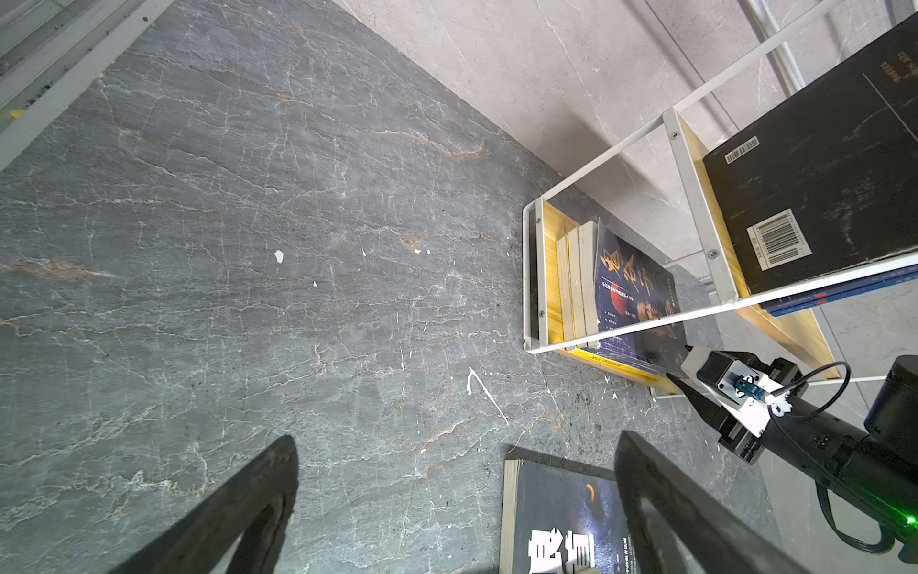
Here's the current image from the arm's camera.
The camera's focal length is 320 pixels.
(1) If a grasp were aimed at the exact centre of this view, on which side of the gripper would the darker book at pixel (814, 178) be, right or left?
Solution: right
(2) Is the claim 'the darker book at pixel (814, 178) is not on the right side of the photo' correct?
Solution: no
